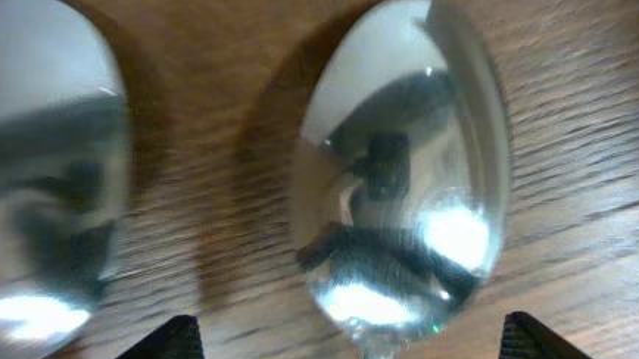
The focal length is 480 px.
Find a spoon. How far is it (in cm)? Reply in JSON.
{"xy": [401, 171], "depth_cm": 9.0}
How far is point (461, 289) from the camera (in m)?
0.10
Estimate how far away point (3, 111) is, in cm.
8.6
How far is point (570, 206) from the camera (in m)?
0.11
